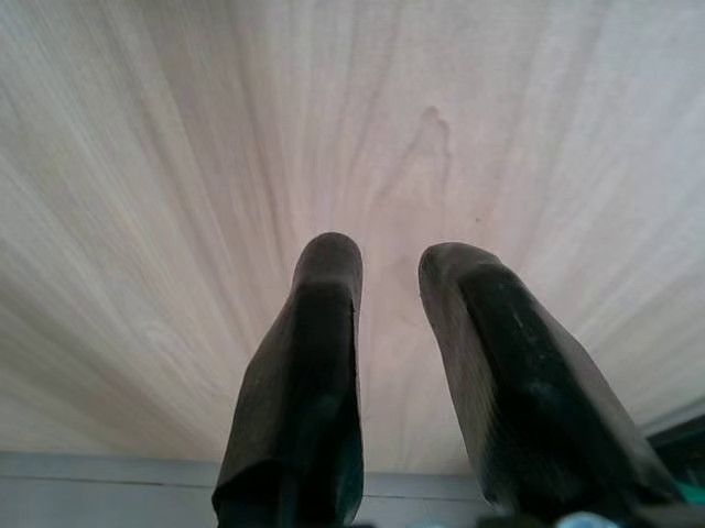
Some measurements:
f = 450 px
Operator: Find the distance between pixel [420, 183] and the camera. (Unit: mm)
Robot: About 156 mm.
Operator: Which of these two is further from the camera: pixel [651, 43], pixel [562, 238]?
Robot: Pixel [562, 238].
Operator: I wonder if pixel [195, 78] is further away from the camera than pixel [400, 421].
Robot: No.
Operator: the depth at pixel [11, 289] in mm?
Robot: About 233 mm.
